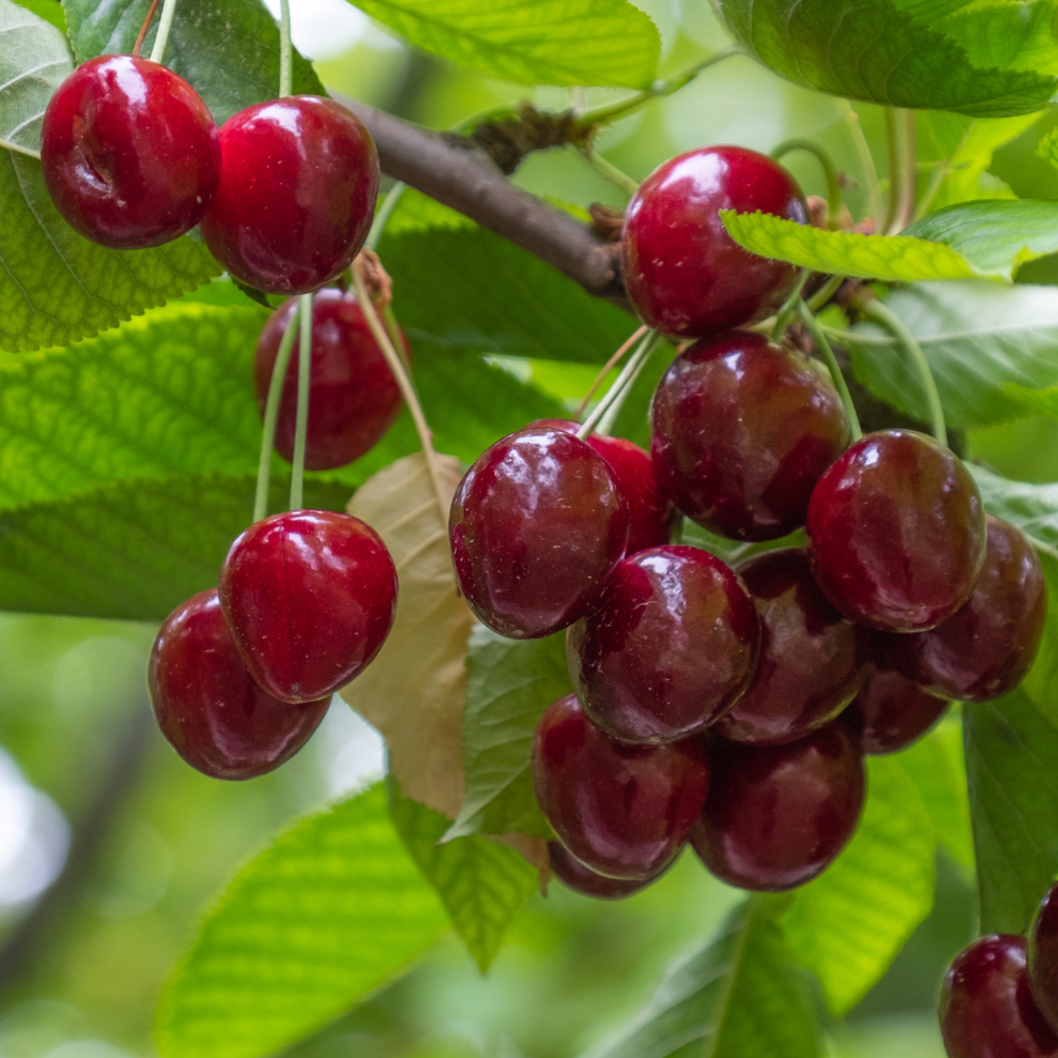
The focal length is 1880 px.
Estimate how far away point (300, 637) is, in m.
0.23
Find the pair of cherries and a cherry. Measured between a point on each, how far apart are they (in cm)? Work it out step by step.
Pair of cherries: at (209, 172), depth ≈ 22.6 cm
Cherry: at (743, 435), depth ≈ 24.5 cm
Gap across the image ≈ 7.2 cm
Depth gap = 24.5 − 22.6 = 1.9 cm
Total distance = √(gap across the image² + depth gap²) = √(7.2² + 1.9²) = 7.4 cm
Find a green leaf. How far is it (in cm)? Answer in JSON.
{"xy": [843, 29], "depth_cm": 24.0}
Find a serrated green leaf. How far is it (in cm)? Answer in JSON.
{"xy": [503, 14], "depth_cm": 28.4}
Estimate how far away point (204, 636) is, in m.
0.25
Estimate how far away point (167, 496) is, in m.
0.31
